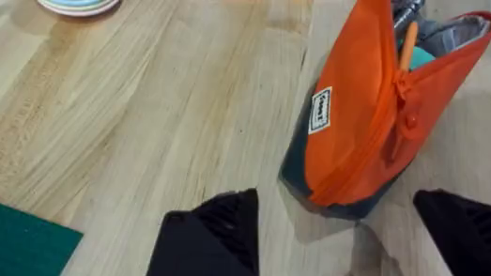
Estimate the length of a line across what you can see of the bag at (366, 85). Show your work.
Physical size ~ 9.7 cm
Opposite edges: (328, 60), (431, 129)
Apparent size = sqrt((431 - 328)**2 + (129 - 60)**2) = 124 px
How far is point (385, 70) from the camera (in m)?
0.220
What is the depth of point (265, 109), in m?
0.309
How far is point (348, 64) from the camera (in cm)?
25.4
